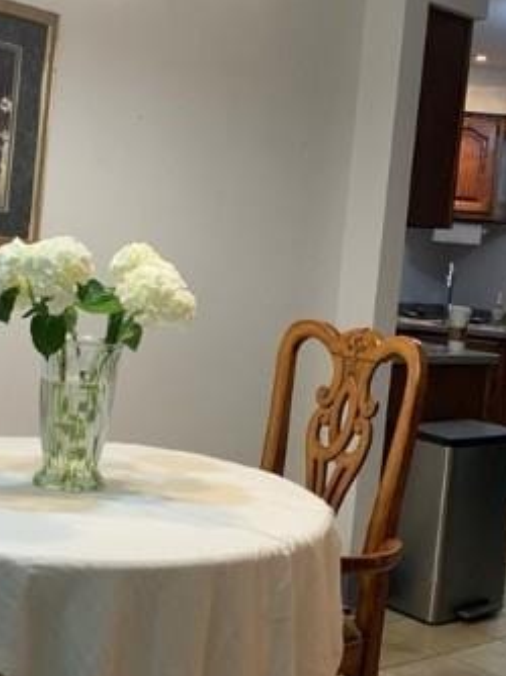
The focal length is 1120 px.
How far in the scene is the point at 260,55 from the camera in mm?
3804

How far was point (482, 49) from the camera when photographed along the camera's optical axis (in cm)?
619

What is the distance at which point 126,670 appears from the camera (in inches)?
65.7

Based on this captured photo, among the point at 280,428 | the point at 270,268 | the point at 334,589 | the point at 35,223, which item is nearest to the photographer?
the point at 334,589

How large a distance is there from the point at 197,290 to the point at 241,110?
2.03 feet

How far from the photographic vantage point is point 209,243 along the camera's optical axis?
3.73m

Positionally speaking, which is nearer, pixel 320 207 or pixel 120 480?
pixel 120 480

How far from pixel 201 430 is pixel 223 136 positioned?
98 cm

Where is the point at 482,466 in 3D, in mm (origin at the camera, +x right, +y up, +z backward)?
(799, -447, -3864)

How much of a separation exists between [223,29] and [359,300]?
105 centimetres

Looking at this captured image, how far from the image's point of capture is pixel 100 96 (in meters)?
3.42

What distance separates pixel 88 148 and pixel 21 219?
32 cm

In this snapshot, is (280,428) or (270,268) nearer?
(280,428)

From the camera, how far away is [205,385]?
3.78 m

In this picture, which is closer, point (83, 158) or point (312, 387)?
point (83, 158)

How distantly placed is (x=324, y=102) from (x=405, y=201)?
1.49ft

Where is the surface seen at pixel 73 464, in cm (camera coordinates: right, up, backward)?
(-33, -23, -208)

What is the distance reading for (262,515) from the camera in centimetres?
202

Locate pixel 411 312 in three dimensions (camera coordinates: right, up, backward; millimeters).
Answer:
(966, 151, -6803)

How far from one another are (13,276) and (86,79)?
161cm

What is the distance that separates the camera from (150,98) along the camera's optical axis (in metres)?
3.54

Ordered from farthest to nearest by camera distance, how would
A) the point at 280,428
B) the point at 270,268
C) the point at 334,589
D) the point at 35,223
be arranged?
the point at 270,268, the point at 35,223, the point at 280,428, the point at 334,589

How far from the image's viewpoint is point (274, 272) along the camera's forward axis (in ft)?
12.9
